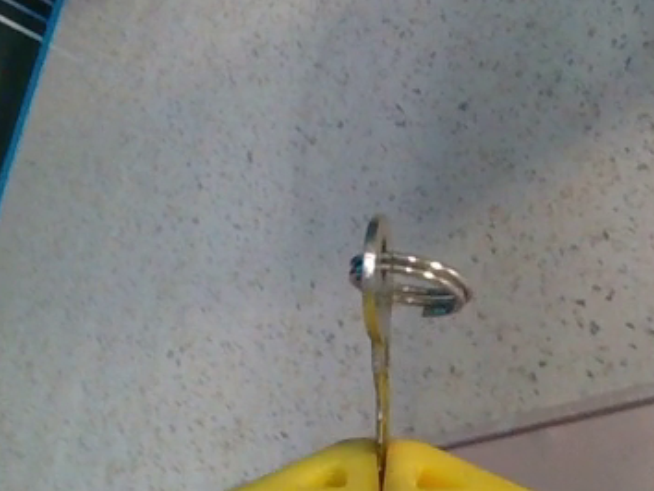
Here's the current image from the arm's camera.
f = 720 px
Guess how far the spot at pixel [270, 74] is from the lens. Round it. 39 cm
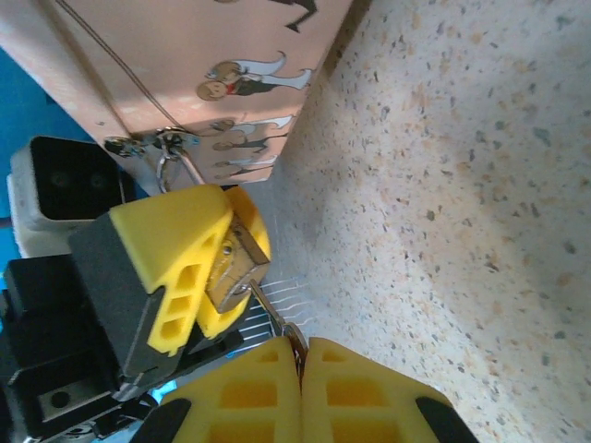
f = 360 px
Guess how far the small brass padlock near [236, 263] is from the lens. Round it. 13 cm
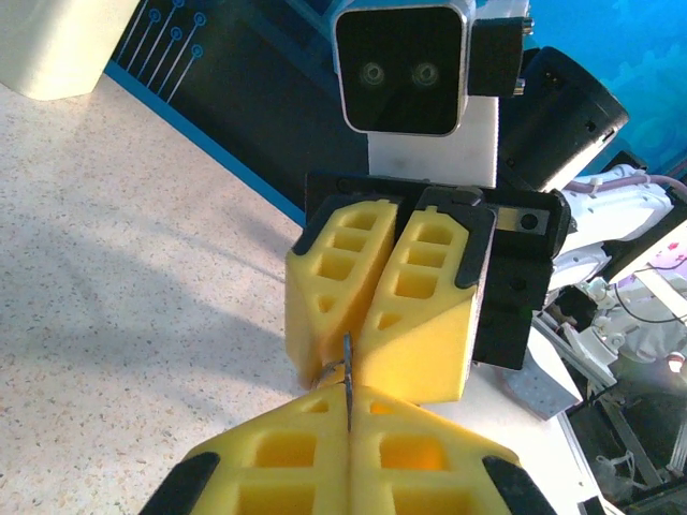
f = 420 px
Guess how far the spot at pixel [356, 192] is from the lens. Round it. 16 cm
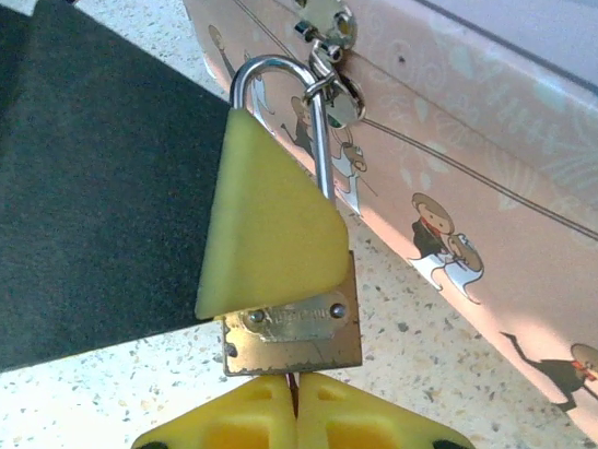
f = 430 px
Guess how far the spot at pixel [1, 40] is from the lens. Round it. 6 cm
